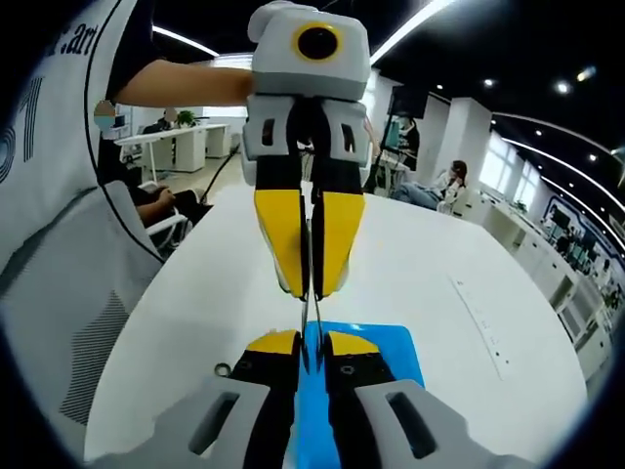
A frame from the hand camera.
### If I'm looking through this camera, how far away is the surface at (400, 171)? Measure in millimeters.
2152

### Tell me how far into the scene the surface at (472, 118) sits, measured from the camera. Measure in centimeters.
256.5

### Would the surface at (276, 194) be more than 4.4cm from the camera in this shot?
Yes

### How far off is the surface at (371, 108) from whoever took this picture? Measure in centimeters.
358.7

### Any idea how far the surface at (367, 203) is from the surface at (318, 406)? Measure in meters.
0.638

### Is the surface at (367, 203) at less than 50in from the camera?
Yes

